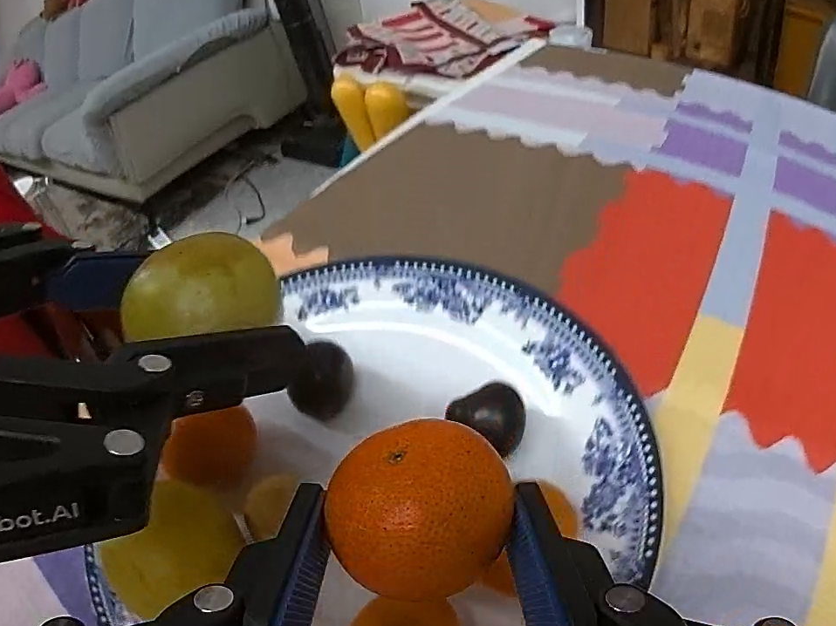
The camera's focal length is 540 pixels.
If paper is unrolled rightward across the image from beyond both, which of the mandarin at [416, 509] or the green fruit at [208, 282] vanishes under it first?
the green fruit
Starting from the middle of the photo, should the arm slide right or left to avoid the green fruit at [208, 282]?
right
